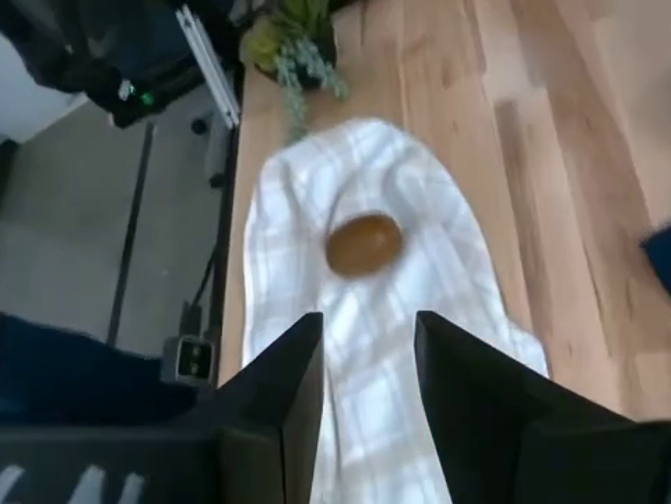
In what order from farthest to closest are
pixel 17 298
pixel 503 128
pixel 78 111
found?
1. pixel 78 111
2. pixel 17 298
3. pixel 503 128

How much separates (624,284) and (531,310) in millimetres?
61

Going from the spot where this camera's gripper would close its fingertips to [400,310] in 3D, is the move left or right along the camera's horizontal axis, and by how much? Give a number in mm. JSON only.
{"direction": "right", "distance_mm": 42}

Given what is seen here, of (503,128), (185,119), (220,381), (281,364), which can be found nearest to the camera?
(281,364)

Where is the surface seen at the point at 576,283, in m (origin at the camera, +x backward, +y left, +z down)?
(-0.324, -0.172, 0.022)

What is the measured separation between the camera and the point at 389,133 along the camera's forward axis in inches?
17.26

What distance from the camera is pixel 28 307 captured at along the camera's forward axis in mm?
2516

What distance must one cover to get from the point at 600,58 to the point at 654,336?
0.745ft

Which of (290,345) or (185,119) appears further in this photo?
(185,119)

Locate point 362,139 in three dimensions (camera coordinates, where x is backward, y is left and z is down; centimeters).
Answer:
(-44.1, -2.6, -10.9)

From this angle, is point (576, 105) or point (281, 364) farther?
point (576, 105)

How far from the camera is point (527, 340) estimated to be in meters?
0.321

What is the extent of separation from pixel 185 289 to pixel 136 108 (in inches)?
47.03

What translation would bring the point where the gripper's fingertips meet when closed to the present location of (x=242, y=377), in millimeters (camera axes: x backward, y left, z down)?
(38, 24, 1)

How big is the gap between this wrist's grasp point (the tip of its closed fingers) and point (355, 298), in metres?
0.280

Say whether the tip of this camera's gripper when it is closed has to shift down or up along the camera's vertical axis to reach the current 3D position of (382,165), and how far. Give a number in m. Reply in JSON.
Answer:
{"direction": "up", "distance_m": 0.099}

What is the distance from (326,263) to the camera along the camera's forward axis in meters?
0.421

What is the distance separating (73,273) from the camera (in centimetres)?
237.5

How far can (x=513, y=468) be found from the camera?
6.0 cm

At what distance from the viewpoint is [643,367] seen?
0.287 meters

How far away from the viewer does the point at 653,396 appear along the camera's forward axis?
27.9 centimetres

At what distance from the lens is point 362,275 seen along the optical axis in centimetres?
37.5

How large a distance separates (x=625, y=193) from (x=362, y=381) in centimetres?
24.1

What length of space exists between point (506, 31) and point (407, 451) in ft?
1.250

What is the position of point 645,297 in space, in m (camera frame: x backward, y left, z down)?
(-0.299, -0.204, 0.030)

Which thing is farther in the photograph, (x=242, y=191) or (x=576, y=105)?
(x=242, y=191)

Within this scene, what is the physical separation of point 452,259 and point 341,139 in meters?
0.169
